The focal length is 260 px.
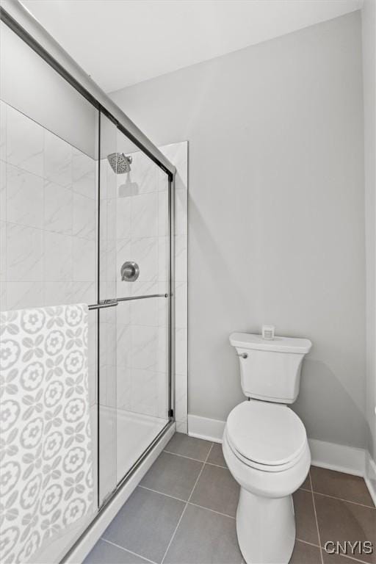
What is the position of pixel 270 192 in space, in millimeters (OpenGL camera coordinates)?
(502, 547, -1604)

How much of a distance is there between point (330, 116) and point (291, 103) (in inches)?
9.6

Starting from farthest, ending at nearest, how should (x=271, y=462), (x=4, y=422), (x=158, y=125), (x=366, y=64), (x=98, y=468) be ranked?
1. (x=158, y=125)
2. (x=366, y=64)
3. (x=98, y=468)
4. (x=271, y=462)
5. (x=4, y=422)

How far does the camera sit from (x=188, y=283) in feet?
5.92

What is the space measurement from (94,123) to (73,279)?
0.91 m

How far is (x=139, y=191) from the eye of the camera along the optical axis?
4.87ft

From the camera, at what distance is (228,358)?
171 cm

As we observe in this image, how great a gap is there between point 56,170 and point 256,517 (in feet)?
6.82

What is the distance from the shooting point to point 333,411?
149 centimetres

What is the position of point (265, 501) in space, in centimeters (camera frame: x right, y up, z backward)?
(29, -83, -100)

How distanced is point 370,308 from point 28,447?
5.14 feet

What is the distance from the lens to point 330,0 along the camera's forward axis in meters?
1.39

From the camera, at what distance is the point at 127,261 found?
4.52 ft

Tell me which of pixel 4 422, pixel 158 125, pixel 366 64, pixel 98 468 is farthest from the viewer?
pixel 158 125

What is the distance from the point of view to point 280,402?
1.43m

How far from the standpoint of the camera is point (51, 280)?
1.66 metres

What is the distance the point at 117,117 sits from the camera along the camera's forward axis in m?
1.20

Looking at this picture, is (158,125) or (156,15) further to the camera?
(158,125)

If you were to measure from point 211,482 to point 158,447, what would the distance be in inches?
14.3

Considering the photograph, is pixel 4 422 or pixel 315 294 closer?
pixel 4 422

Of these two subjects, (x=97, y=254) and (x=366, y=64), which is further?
(x=366, y=64)

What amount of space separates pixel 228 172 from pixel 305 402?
1.47 m

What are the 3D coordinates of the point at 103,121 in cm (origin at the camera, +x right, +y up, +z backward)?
(-37, 69, -114)
